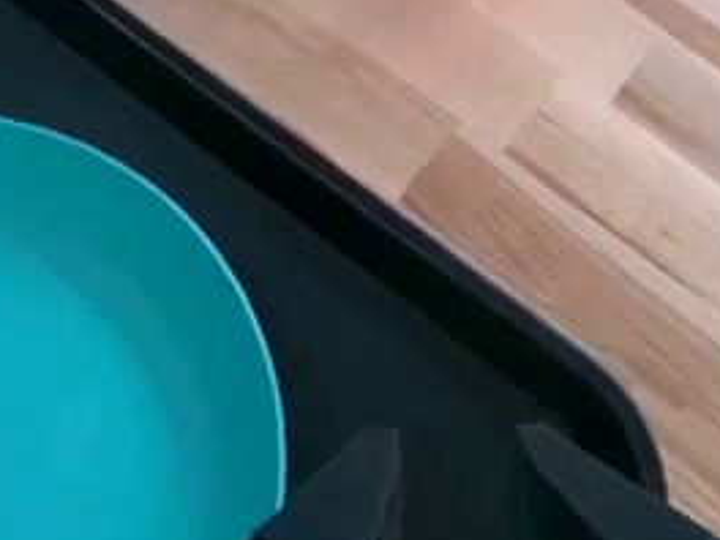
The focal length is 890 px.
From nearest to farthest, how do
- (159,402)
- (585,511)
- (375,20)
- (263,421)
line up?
(585,511) < (263,421) < (159,402) < (375,20)

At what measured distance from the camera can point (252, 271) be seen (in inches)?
13.71

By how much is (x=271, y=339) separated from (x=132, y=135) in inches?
3.98

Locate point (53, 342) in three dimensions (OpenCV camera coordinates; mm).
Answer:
(-115, 27, 334)

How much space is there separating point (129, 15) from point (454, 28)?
0.133 meters

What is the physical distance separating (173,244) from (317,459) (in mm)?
96

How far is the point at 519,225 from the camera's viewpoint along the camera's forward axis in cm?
35.9

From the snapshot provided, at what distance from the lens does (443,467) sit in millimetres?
331

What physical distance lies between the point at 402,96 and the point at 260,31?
2.59 inches

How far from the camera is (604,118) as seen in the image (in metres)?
0.372

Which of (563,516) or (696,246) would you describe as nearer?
(563,516)

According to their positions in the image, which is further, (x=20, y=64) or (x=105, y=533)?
(x=20, y=64)

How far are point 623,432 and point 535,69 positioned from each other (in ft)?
0.513

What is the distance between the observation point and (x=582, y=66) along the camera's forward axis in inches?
14.87

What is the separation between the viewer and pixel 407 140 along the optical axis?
367mm

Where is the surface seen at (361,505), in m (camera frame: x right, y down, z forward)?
(0.000, 0.022, 0.080)

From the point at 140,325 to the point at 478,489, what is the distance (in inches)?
5.52

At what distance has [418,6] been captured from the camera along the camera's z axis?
0.383 metres

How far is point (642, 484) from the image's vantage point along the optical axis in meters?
0.313

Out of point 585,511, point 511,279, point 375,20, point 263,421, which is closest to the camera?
point 585,511

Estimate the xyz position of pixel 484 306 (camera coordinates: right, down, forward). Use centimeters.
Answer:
(4.6, 1.4, 33.0)

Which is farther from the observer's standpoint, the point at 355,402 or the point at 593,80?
the point at 593,80

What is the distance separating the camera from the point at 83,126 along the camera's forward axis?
14.22 inches
